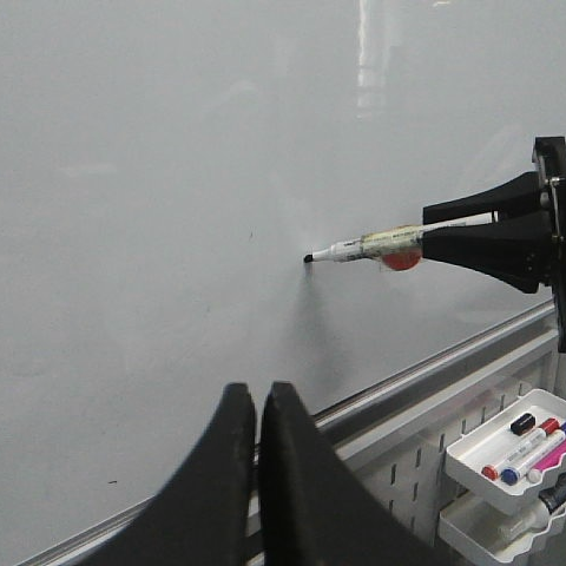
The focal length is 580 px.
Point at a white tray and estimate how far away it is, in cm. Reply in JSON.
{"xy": [482, 447], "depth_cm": 66.3}
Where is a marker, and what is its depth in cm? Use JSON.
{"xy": [401, 241], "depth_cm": 38.6}
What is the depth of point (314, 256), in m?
0.421
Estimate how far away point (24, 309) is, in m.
0.297
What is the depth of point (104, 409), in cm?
34.0
